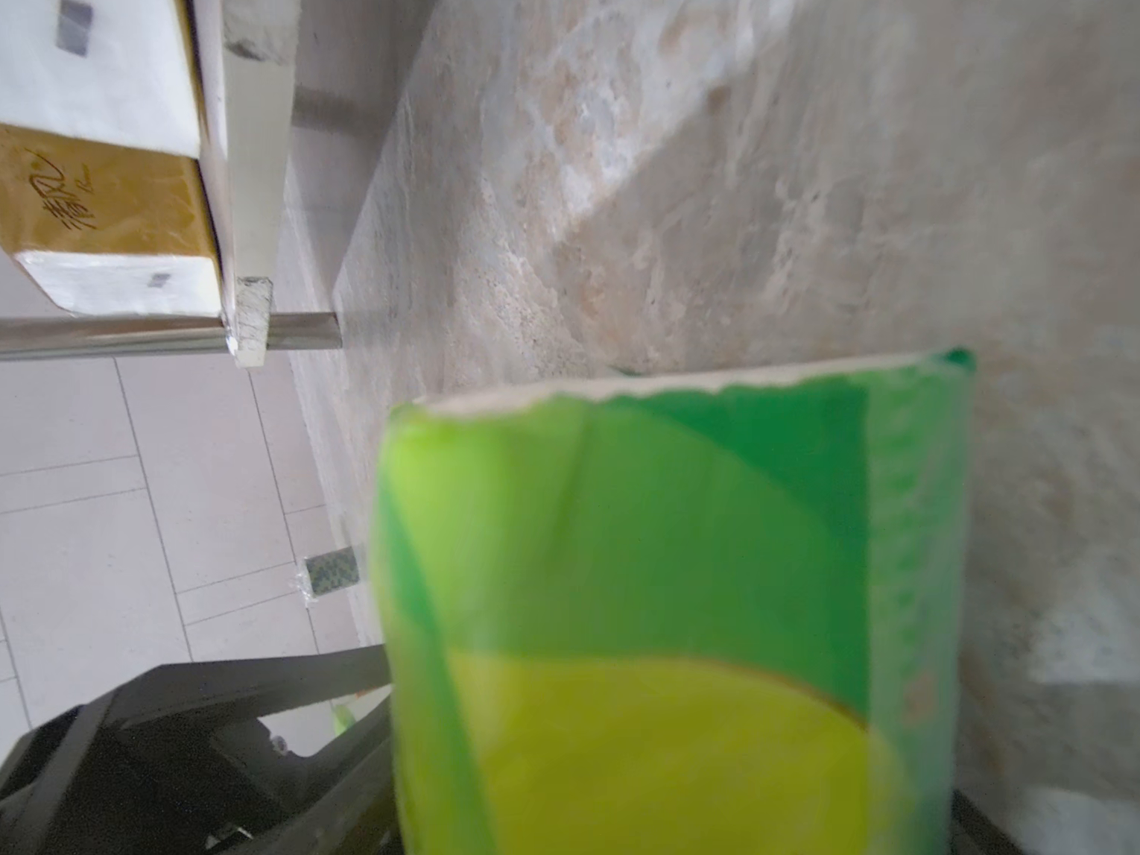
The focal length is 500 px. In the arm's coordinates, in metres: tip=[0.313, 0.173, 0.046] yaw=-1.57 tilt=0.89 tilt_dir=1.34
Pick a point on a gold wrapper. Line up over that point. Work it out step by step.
Gold wrapper: at (96, 200)
Going straight down, the gripper lands at: (757, 671)
Error right in the picture ~ -0.307 m
Error up in the picture ~ 0.119 m
Picture right, in the arm's axes = (cos(yaw), sin(yaw)) = (cos(-1.57), sin(-1.57)) = (0.001, -1.000)
Picture up, in the arm's axes = (-sin(yaw), cos(yaw)) = (1.000, 0.001)
Move = error right * picture right + error up * picture up = -0.307 * (0.001, -1.000) + 0.119 * (1.000, 0.001) = (0.119, 0.307) m
Target = tip + move = (0.313, 0.173) + (0.119, 0.307) = (0.432, 0.480) m
Distance to move = sqrt(0.119**2 + 0.307**2) = 0.329 m
Already lined up (within 0.02 m)? 0.329 >= 0.02, so no
